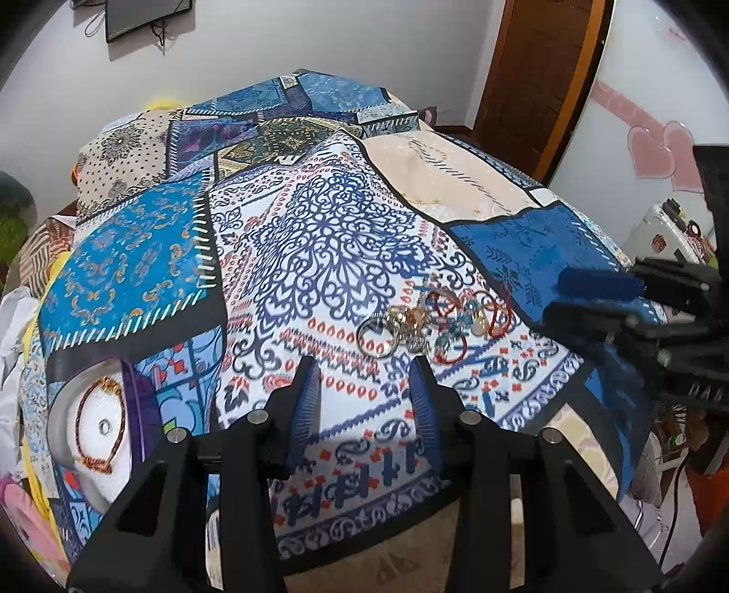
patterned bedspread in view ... True
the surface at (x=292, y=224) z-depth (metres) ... 0.173
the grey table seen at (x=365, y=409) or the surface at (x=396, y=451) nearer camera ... No grey table visible
